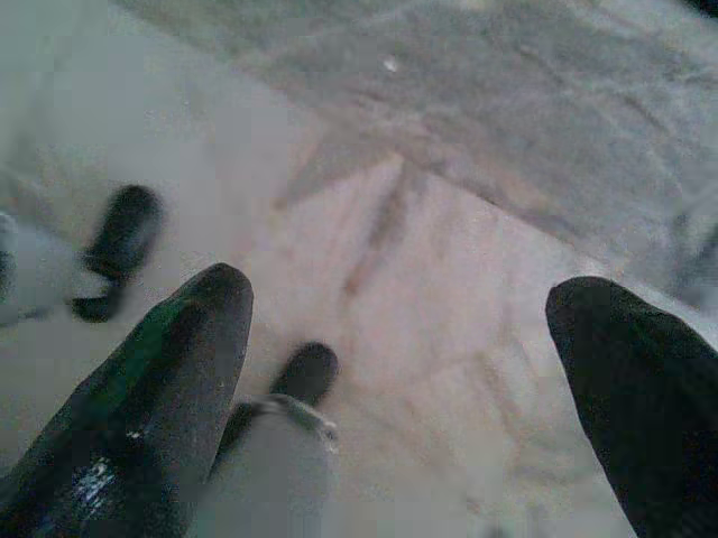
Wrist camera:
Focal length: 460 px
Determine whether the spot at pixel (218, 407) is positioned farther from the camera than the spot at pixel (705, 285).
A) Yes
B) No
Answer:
B)
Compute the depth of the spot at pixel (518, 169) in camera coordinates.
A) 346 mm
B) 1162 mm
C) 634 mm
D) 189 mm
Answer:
C)
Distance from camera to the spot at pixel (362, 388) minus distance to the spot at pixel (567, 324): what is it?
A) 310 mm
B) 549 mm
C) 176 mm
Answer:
B)
